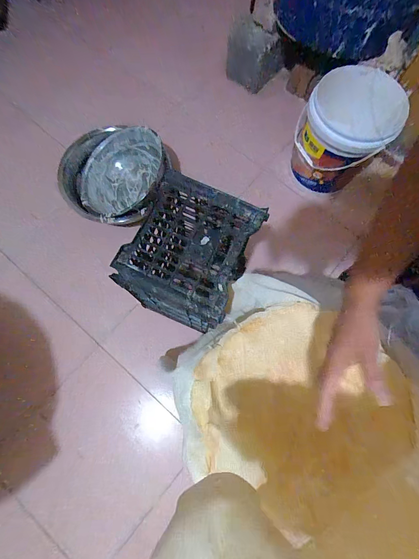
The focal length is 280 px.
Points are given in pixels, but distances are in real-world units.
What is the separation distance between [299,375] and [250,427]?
134 mm

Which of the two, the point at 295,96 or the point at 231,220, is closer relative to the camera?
the point at 231,220

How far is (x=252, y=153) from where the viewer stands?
1.50m

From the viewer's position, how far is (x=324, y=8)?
34.04 inches

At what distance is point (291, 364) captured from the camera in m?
0.54

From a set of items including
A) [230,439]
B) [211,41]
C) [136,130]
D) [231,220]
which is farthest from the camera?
[136,130]

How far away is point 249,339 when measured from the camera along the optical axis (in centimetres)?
57.1

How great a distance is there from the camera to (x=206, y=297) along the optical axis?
0.62 meters

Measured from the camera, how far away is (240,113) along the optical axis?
1287mm

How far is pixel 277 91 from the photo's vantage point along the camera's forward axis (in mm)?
1295

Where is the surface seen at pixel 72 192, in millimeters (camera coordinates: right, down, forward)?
(-501, -317, 1016)

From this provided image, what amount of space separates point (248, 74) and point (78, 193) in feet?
2.80

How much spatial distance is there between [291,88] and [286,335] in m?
1.30

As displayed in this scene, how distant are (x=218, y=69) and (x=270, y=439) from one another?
3.885 feet

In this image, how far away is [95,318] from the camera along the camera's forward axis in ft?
3.42

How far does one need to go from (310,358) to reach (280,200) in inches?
57.78

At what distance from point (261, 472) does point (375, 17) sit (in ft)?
4.45

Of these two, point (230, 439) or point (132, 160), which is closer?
point (230, 439)

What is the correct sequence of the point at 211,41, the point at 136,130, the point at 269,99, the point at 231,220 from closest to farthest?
the point at 231,220
the point at 211,41
the point at 136,130
the point at 269,99

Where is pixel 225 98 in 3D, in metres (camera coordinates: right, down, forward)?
(0.066, -0.759, 1.166)

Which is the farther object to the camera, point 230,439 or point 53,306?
point 53,306

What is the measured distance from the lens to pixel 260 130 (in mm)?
1423

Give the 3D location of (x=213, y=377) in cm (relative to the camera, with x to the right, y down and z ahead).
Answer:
(0.7, 19.1, 54.2)
